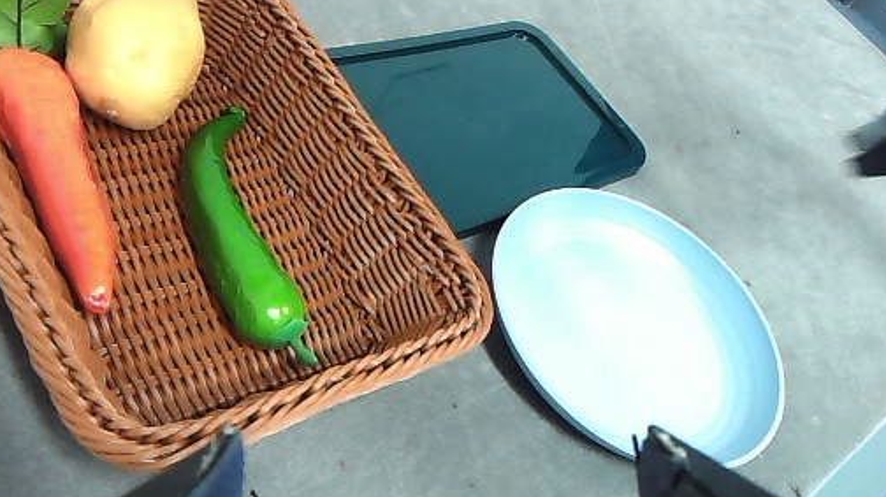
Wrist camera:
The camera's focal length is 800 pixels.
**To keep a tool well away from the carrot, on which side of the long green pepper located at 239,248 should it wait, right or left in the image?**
Right

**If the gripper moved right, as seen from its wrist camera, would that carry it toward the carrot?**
No

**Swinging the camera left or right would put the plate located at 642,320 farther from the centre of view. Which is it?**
Left

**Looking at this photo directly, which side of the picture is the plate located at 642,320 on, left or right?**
Right

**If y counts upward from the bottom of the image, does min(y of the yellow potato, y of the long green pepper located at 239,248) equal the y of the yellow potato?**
No

